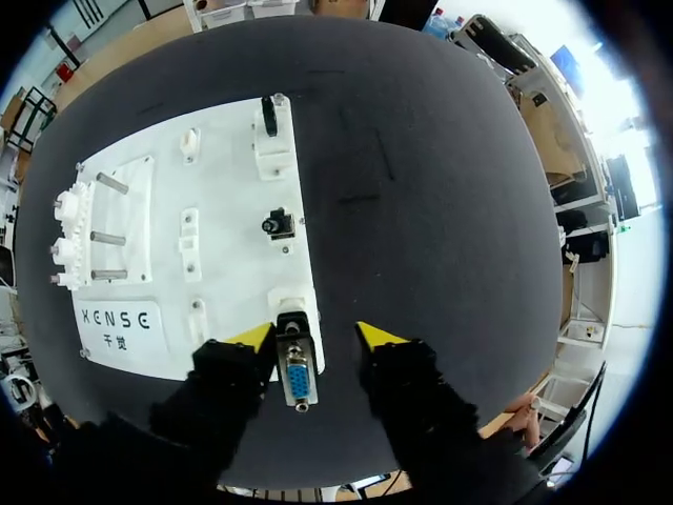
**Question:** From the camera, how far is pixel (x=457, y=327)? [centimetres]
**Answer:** About 18.8 cm.

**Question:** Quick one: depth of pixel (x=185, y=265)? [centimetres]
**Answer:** About 15.2 cm.

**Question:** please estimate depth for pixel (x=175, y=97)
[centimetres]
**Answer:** About 17.3 cm.

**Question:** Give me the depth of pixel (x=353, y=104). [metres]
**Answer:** About 0.196 m.

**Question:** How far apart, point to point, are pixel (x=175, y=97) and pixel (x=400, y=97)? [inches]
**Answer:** About 10.4 in.

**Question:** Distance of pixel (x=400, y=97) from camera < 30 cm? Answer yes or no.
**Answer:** Yes.

